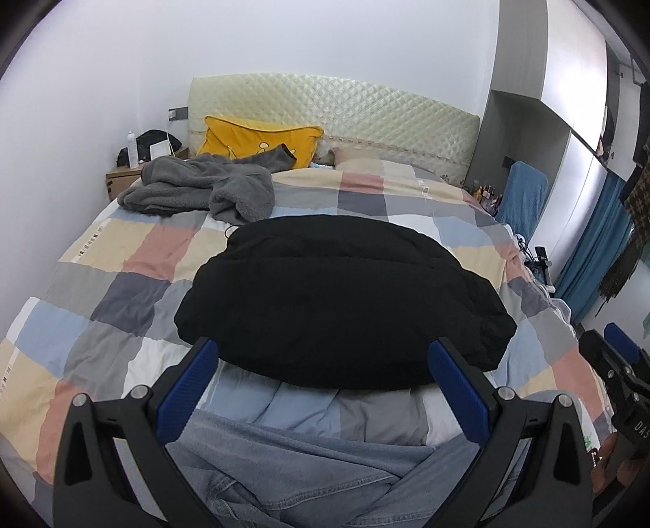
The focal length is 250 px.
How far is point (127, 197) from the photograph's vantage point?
63.0 cm

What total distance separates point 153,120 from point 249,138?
83.5cm

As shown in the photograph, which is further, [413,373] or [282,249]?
[282,249]

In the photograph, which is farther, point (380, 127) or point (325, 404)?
point (380, 127)

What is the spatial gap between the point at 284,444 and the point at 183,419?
0.23 m

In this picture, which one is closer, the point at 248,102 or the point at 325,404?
the point at 325,404

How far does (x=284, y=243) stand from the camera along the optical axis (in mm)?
383

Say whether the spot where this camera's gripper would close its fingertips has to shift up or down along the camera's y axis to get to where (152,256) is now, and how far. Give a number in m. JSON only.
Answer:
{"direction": "up", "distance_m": 0.066}

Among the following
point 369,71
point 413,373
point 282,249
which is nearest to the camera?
point 413,373

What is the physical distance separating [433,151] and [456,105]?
0.38 meters

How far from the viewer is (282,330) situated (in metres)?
0.30

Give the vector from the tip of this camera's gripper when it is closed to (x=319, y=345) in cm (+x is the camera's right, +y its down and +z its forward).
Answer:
(-0.3, 6.0, 16.4)

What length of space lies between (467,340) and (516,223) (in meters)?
1.20

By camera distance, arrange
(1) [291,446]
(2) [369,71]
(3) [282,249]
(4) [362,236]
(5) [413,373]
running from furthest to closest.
(2) [369,71]
(4) [362,236]
(3) [282,249]
(5) [413,373]
(1) [291,446]

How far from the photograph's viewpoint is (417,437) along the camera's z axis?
0.30 metres

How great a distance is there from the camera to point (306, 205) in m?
0.83

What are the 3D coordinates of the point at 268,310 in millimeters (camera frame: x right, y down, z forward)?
(-67, 54, 306)

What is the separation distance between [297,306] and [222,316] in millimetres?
98

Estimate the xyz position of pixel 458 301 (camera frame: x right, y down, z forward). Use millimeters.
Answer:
(223, 55, 364)

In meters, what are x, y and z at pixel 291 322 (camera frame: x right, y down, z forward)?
(-0.037, 0.067, 0.302)

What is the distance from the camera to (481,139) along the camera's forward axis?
1187 mm

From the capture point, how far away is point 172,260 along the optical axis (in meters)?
0.53

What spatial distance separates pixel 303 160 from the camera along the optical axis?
3.634ft

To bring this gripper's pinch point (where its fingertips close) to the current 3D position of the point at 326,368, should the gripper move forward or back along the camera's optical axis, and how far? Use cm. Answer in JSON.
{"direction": "forward", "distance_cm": 16.4}

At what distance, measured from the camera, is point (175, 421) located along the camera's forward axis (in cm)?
6.4

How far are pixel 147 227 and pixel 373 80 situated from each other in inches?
51.86

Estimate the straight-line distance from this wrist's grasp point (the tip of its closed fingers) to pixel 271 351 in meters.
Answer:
0.18
